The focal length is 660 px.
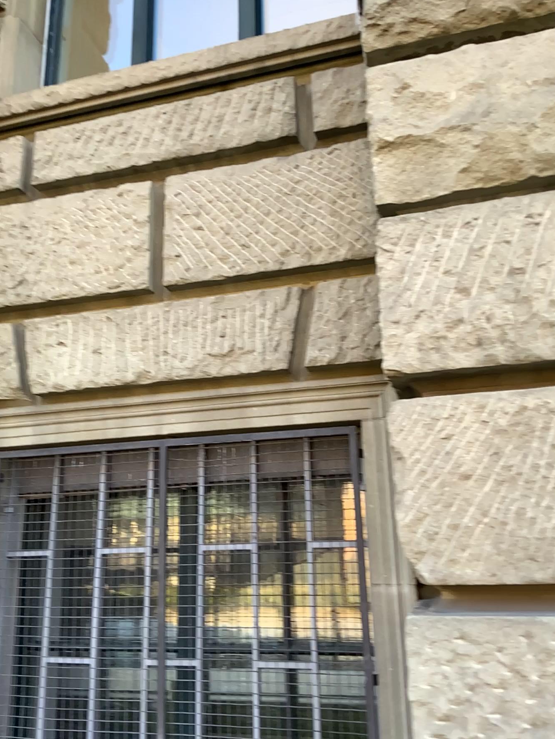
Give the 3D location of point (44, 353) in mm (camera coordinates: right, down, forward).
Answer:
(-867, -58, 2466)

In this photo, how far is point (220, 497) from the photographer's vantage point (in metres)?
2.32

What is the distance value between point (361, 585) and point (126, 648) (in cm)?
86

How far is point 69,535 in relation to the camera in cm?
240

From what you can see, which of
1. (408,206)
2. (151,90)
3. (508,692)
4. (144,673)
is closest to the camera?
(508,692)

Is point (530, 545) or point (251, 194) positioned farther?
point (251, 194)

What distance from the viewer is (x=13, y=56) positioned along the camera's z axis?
3.05 metres

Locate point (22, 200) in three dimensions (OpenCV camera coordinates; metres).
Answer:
(-1.03, -0.68, 2.67)

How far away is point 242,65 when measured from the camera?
2.51m

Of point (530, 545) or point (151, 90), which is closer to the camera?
point (530, 545)

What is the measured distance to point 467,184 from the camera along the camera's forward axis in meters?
1.78

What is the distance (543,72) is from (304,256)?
880 mm

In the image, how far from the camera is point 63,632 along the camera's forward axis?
2.32 m

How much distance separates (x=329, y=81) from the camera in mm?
2435

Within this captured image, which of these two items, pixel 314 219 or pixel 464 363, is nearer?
pixel 464 363

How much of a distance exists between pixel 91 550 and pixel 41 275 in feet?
3.47

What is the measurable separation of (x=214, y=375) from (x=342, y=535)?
0.68 m

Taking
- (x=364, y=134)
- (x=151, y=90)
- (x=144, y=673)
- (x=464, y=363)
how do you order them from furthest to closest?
1. (x=151, y=90)
2. (x=364, y=134)
3. (x=144, y=673)
4. (x=464, y=363)

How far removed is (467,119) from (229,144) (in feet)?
3.15

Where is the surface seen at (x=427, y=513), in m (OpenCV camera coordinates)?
(0.35, 0.34, 1.57)

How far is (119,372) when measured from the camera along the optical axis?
92.2 inches

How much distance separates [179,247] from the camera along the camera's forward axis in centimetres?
240

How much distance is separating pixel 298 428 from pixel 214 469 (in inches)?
13.9
